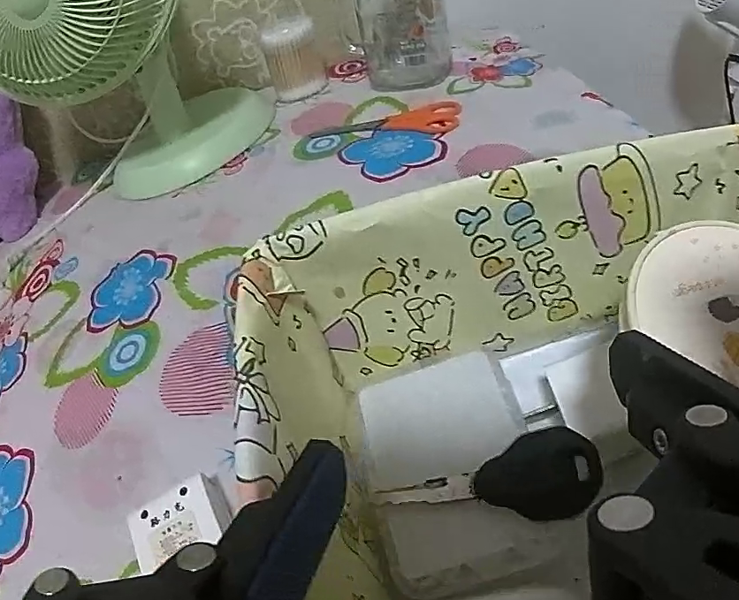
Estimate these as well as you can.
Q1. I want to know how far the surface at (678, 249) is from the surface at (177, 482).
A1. 23.4cm or so.

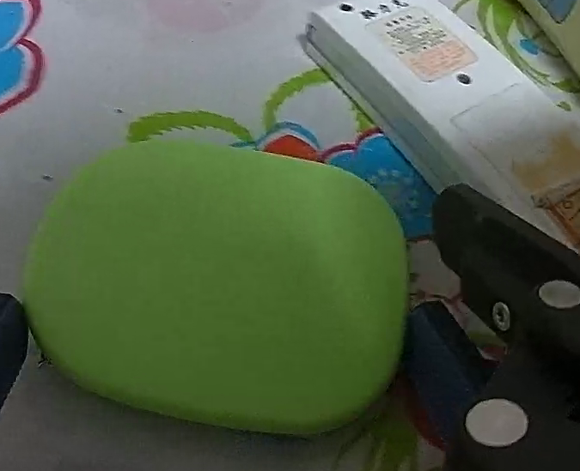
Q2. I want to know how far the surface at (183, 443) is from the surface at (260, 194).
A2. 6.1cm or so.

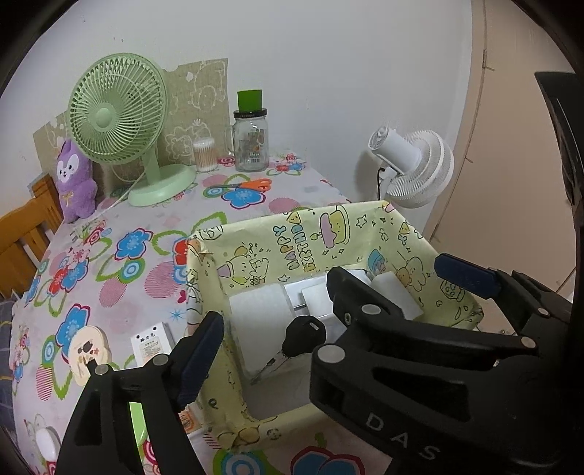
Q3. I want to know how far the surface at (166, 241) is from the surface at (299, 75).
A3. 54.3cm or so.

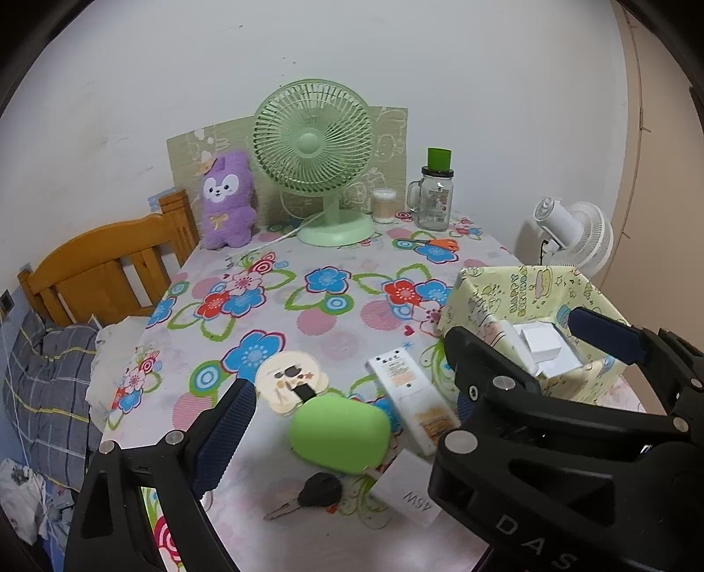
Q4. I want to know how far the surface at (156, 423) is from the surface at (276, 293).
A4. 26.2cm or so.

